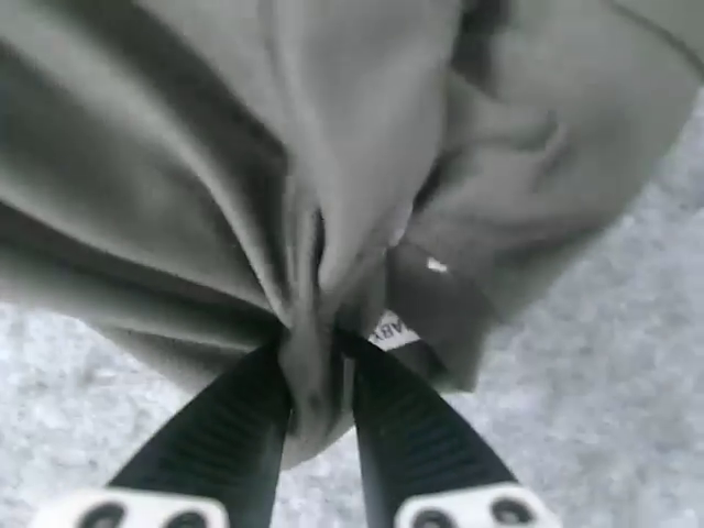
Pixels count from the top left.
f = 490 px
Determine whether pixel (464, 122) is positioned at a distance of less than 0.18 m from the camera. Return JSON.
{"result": true}

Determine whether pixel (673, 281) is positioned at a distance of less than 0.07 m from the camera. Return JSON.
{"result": false}

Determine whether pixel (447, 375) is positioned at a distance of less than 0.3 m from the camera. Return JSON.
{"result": true}

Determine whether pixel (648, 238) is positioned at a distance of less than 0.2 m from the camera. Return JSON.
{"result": true}

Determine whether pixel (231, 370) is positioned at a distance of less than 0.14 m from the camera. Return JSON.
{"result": true}

